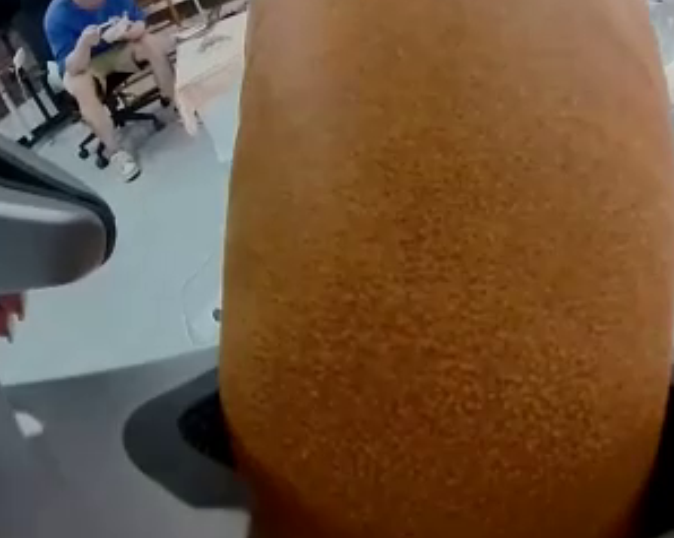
**Question:** Which is farther out, pixel (179, 222) or pixel (218, 283)? Tell me briefly.
**Answer:** Pixel (179, 222) is more distant.

**Question:** camera to pixel (225, 91) longer than camera to pixel (161, 213)?
**Answer:** No

**Question:** What distance is there between pixel (166, 209) and pixel (182, 249)? Tell me briefly.
**Answer:** About 1.1 feet apart.

**Question:** How much distance separates the camera from pixel (182, 249)? Tell me briefly.
**Answer:** I'd say 4.2 feet.

